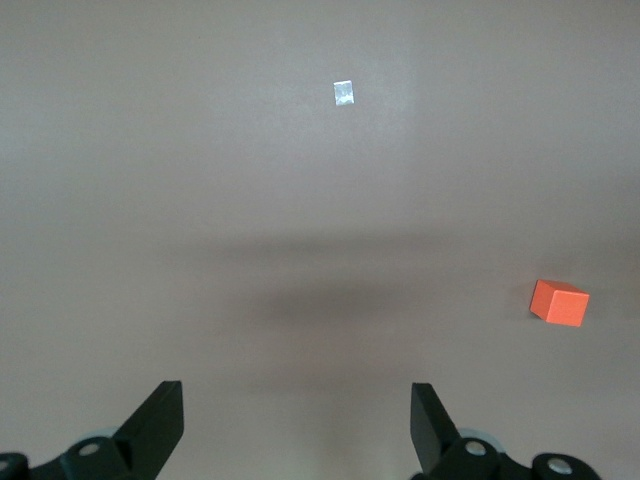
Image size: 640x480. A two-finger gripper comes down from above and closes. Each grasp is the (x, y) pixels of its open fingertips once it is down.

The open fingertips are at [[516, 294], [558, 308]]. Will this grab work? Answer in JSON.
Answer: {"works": false, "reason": "finger_hits_object"}

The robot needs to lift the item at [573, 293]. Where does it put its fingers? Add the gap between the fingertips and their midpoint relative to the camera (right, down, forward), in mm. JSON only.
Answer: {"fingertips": [[540, 322], [562, 275]], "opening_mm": 76, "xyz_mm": [332, 80, 560]}

